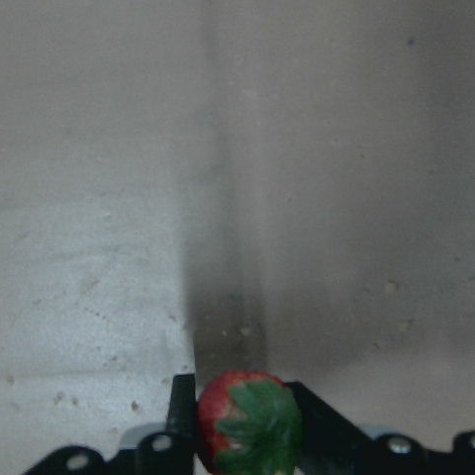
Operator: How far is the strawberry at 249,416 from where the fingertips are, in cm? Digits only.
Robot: 3.8
